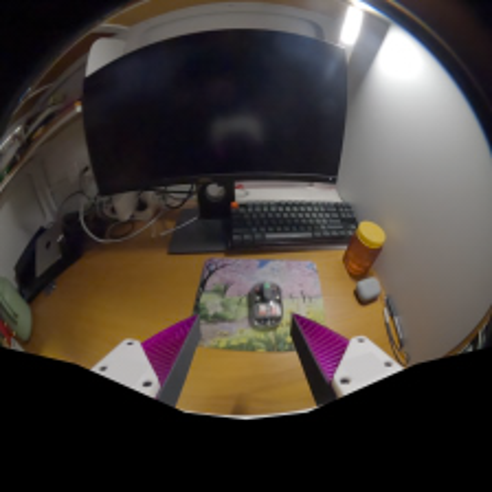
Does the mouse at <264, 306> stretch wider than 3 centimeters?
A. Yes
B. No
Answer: A
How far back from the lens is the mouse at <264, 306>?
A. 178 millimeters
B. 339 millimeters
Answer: B
